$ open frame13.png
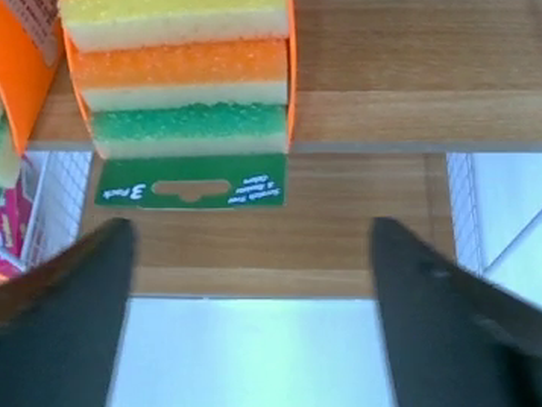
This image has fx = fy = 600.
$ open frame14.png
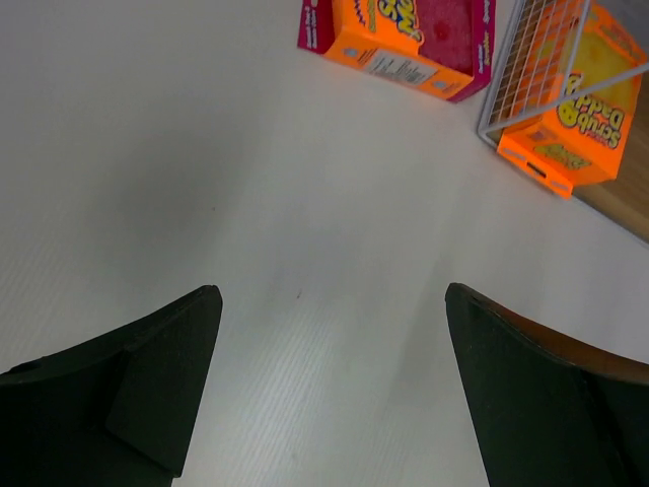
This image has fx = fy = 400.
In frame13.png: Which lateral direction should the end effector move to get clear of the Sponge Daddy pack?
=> right
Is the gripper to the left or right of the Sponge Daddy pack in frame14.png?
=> left
